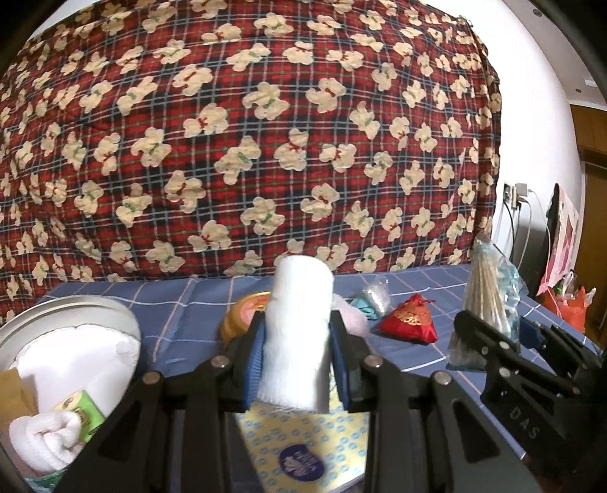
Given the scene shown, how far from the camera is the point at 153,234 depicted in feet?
1.179

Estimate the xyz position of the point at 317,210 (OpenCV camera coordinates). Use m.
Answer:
(0.039, -0.093, 0.428)

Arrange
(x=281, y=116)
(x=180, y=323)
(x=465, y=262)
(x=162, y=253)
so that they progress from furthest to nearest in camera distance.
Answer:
(x=465, y=262), (x=162, y=253), (x=281, y=116), (x=180, y=323)

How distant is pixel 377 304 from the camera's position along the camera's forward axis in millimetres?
330

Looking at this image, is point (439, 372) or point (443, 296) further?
point (443, 296)

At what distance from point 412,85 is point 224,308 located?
2.034 feet

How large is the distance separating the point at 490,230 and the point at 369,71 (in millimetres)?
591

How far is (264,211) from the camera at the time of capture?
0.401 metres

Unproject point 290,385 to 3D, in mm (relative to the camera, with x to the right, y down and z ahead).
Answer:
(-3, 52, 86)

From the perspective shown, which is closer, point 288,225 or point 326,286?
point 326,286

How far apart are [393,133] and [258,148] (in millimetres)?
286

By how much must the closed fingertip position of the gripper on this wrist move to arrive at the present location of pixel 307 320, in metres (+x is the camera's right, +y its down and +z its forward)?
(0.005, -0.007, -0.027)

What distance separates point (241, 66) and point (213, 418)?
0.454 m

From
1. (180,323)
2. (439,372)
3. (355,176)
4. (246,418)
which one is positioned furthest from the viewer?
(355,176)

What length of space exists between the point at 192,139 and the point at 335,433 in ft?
1.351

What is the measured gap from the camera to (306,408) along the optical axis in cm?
8.2

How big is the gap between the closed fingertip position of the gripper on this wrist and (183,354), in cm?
18.5

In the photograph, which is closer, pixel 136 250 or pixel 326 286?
pixel 326 286

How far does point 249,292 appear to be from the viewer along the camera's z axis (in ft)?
1.302

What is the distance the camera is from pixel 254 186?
1.242 ft

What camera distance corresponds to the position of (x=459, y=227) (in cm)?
54.0

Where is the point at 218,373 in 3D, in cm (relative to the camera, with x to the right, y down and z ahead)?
(-2.7, 4.0, 7.1)

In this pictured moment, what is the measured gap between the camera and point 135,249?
0.361 meters

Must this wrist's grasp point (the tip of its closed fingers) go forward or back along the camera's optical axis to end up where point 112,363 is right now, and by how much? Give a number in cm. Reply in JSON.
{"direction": "forward", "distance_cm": 5.6}

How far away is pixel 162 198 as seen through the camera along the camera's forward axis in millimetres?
340

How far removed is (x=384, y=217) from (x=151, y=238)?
475mm

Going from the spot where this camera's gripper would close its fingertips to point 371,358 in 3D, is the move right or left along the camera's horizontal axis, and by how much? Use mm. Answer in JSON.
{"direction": "right", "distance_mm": 29}
